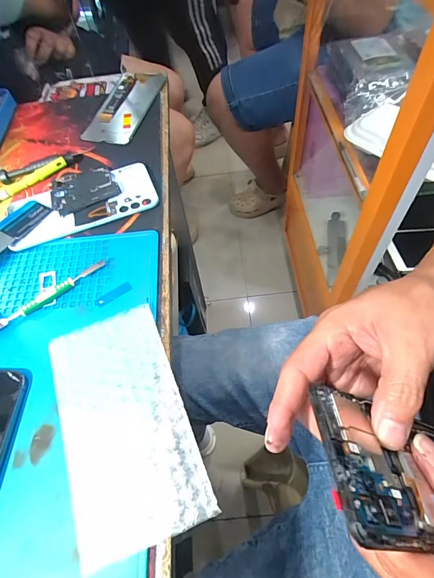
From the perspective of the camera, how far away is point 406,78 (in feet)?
1.95

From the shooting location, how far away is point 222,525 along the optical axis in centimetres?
82.8

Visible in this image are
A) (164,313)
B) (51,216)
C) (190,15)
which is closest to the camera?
(164,313)

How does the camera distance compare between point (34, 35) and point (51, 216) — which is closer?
point (51, 216)

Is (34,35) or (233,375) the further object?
(34,35)

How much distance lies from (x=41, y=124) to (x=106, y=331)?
34.8 cm

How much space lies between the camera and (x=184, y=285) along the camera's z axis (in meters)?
0.78

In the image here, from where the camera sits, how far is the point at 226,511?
2.793 ft

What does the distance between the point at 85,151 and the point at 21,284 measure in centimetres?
19.8

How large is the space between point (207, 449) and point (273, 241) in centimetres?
71.0

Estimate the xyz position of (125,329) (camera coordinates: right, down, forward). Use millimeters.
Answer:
(-81, 35, 305)

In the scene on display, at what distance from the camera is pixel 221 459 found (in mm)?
894

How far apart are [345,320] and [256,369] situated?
0.25 meters

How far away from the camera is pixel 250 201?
1.26 m

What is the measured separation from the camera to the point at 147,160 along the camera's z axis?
1.371 feet

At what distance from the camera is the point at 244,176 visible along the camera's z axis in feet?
4.70

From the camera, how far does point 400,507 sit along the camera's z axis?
6.35 inches

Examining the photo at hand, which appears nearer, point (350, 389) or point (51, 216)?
point (350, 389)

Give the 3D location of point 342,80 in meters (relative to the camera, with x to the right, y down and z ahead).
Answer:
(0.226, -0.376, 0.623)

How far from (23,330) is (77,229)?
0.395ft

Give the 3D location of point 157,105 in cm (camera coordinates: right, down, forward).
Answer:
(-8.2, -25.3, 47.7)

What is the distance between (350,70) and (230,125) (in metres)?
0.39

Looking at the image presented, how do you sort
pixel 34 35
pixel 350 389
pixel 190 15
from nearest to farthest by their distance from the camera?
pixel 350 389 → pixel 34 35 → pixel 190 15
